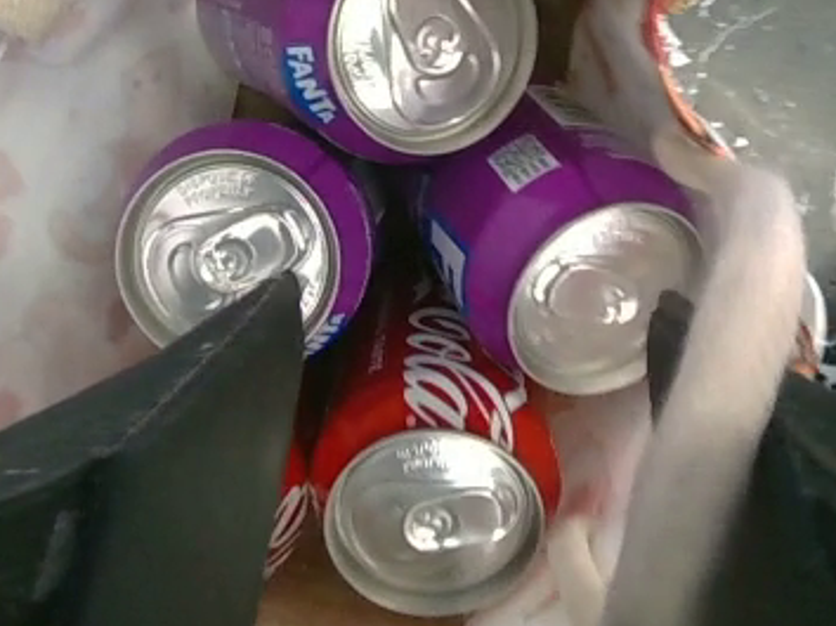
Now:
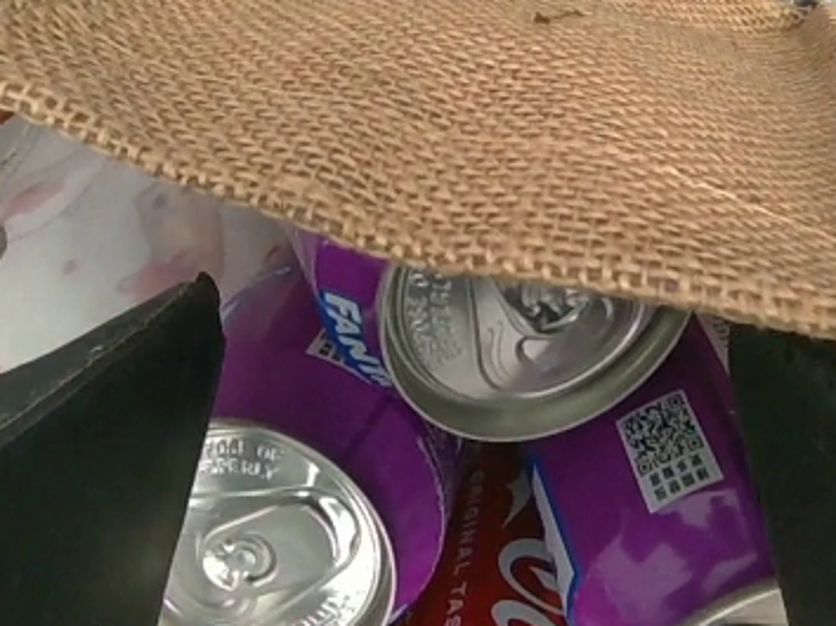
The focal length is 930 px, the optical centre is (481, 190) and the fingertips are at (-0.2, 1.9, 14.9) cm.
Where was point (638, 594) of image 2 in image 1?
[507, 247]
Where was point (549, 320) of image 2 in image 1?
[437, 66]
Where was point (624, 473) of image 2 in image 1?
[494, 181]
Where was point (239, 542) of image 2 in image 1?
[224, 249]
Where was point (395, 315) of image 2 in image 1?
[339, 57]
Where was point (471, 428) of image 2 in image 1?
[390, 141]
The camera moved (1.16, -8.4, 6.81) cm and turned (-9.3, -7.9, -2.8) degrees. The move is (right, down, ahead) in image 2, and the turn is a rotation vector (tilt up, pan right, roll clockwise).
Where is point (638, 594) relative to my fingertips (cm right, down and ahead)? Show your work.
In image 1: (507, 247)
Lens distortion: small
With the camera's turn undone = (507, 247) rotated by (9.3, 7.9, 2.8) degrees = (638, 100)
Disparity in y = 100 - 594 = -494 px
Pixels from centre = 100 - 190 = -90 px
Depth = (focal length · move down - pixels from centre · move ahead) / disparity = (930 · (-8.4) - (-90) · 6.81) / (-494) = (-7812 - (-612.9)) / (-494) = -7199.1 / (-494) = 14.6 cm
Right of the camera = (x - centre x) · depth / focal length = (638 - 481) · 14.6 / 930 = 2.5 cm
Down from the camera = (y - centre y) · depth / focal length = (594 - 190) · 14.6 / 930 = 6.3 cm
Offset = (right, down, depth) - fingertips = (2.5, 6.3, 14.6) - (-0.2, 1.9, 14.9) = (2.7, 4.4, -0.3) cm
If I closed now, would that point be between the fingertips? no
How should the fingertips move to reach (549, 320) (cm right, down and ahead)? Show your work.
In image 1: (437, 66)
Lens distortion: small
With the camera's turn undone = (437, 66) rotated by (9.3, 7.9, 2.8) degrees = (577, -92)
Disparity in y = -92 - 320 = -412 px
Pixels from centre = -92 - 190 = -282 px
Depth = (focal length · move down - pixels from centre · move ahead) / disparity = (930 · (-8.4) - (-282) · 6.81) / (-412) = (-7812 - (-1920.42)) / (-412) = -5891.58 / (-412) = 14.3 cm
Right of the camera = (x - centre x) · depth / focal length = (549 - 481) · 14.3 / 930 = 1.0 cm
Down from the camera = (y - centre y) · depth / focal length = (320 - 190) · 14.3 / 930 = 2.0 cm
Offset = (right, down, depth) - fingertips = (1.0, 2.0, 14.3) - (-0.2, 1.9, 14.9) = (1.2, 0.1, -0.6) cm
If I closed now, would that point be between the fingertips? yes
